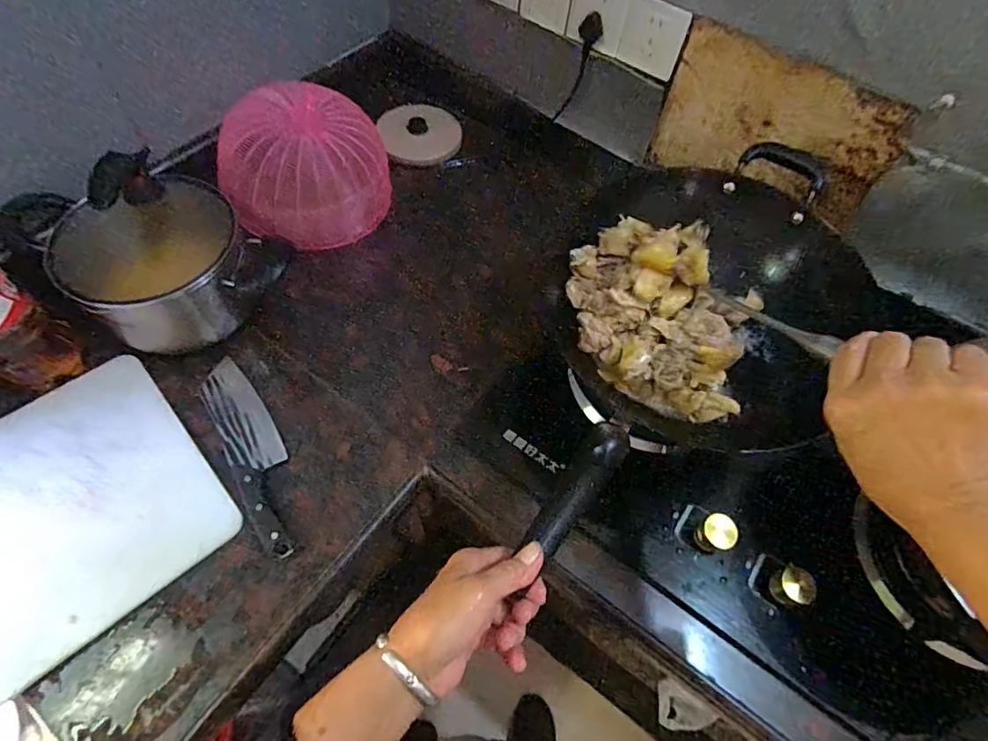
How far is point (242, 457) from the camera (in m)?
0.616
